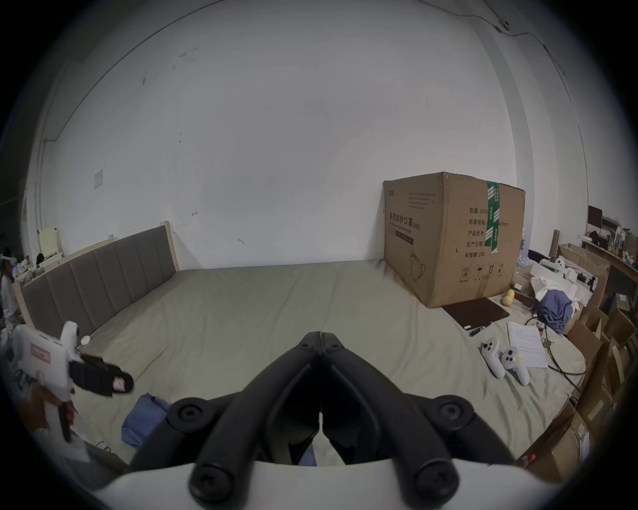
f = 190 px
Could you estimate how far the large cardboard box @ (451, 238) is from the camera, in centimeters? 54.0 cm
